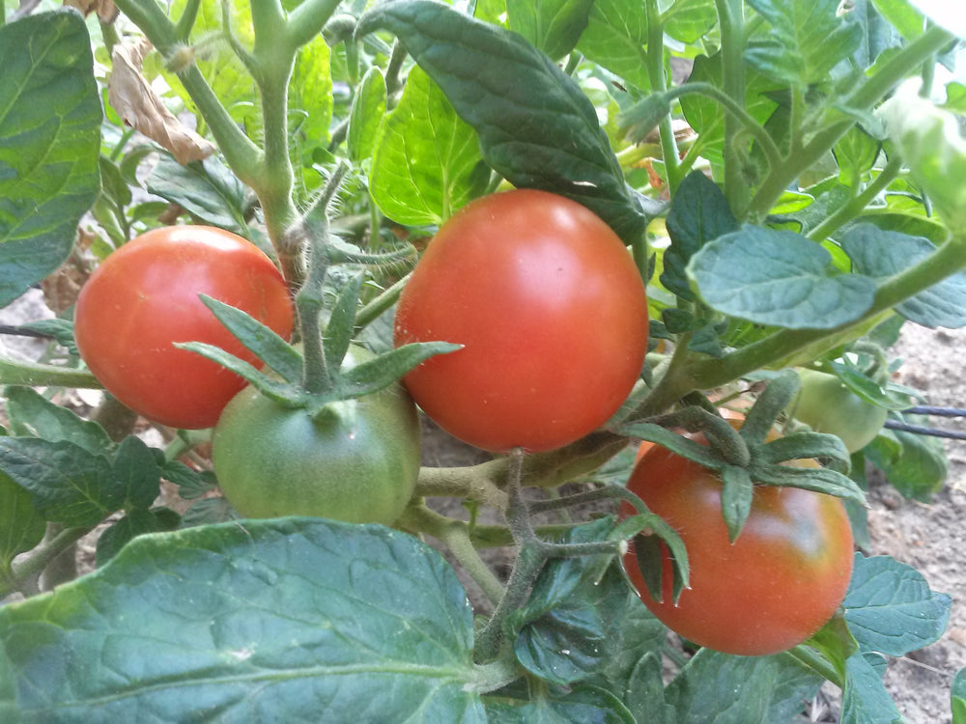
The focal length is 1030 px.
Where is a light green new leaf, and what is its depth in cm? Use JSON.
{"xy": [426, 158], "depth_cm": 28.9}
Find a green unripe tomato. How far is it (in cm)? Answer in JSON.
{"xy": [319, 456], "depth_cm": 25.0}
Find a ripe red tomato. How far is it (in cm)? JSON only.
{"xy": [525, 322], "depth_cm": 25.4}
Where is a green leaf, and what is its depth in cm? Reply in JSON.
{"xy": [778, 280], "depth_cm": 23.5}
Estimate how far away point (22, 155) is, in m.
0.287
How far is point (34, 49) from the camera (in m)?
0.275
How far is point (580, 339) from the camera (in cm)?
25.6
